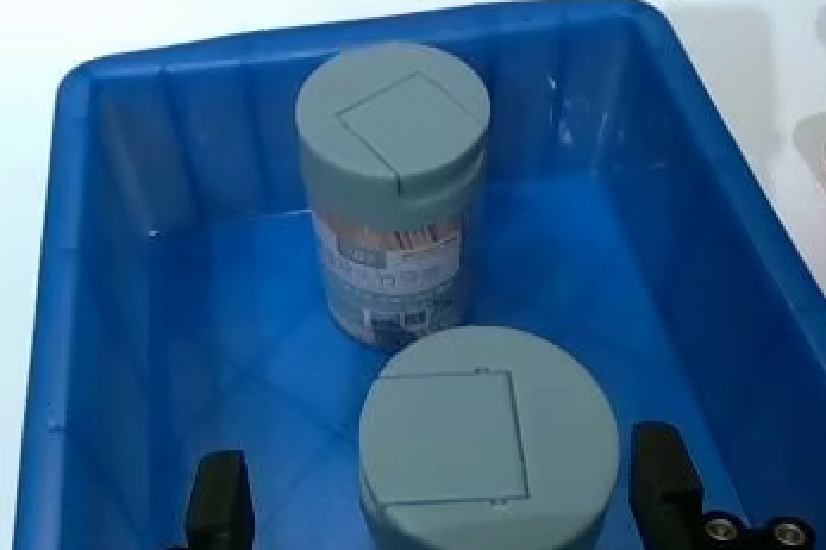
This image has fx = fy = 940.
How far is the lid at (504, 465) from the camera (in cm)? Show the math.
Real span ≈ 4.5 cm
Edge pixels: (360, 465), (617, 465)
Apparent span = 617 - 360 = 257 px
Depth = focal length · real span / apparent span = 940 · 4.5 / 257 = 16.5 cm
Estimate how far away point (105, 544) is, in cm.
19.5
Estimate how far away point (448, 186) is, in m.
0.221
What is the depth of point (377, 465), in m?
0.166
